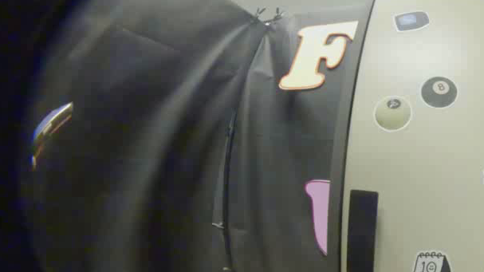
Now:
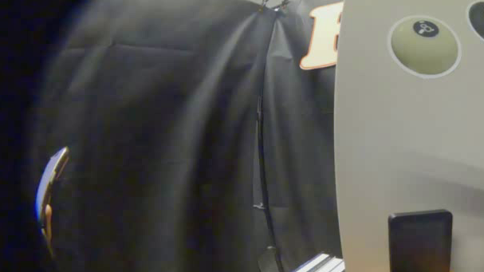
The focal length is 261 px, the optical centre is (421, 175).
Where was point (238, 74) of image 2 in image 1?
[217, 84]
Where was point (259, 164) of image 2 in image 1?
[224, 180]
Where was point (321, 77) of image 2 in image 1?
[298, 100]
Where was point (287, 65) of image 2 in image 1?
[266, 82]
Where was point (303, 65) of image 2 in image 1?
[282, 84]
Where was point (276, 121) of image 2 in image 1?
[245, 140]
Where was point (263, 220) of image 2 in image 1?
[221, 240]
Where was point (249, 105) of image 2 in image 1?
[222, 118]
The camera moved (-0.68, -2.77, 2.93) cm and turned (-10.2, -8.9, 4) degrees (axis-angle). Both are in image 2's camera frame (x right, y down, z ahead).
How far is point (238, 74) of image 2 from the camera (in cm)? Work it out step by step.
Match in image 1: (217, 84)
Lens distortion: too large to triangulate
Depth ≈ 63.2 cm
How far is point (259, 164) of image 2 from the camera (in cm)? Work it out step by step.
Match in image 1: (224, 180)
Lens distortion: too large to triangulate
Depth ≈ 74.1 cm
